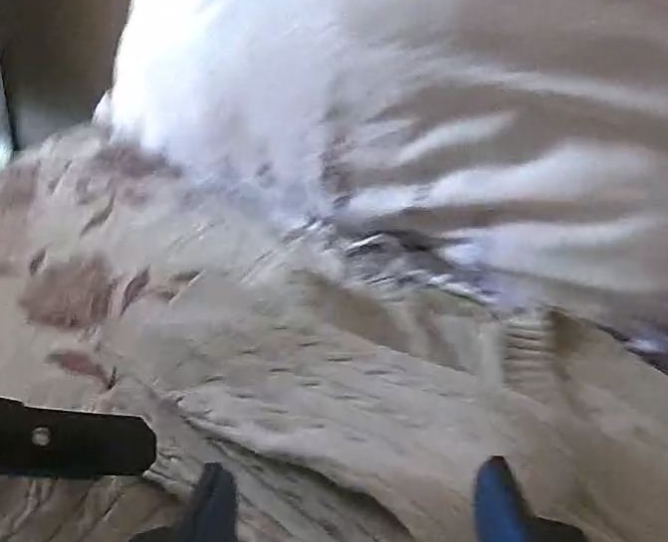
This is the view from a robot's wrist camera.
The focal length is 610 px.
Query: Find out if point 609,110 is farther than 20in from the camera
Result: nope
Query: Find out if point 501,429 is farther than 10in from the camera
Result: nope
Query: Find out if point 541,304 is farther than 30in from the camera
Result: nope
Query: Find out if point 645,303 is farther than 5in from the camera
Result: yep
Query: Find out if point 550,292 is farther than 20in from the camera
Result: nope
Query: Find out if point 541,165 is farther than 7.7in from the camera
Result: yep
